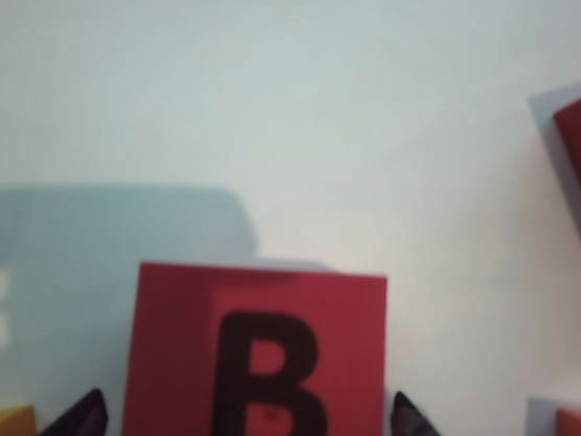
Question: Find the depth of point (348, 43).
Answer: It's about 0.155 meters away.

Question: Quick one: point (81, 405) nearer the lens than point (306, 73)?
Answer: yes

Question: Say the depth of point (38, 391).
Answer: It's roughly 0.139 meters from the lens.

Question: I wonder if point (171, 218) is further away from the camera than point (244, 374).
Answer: yes

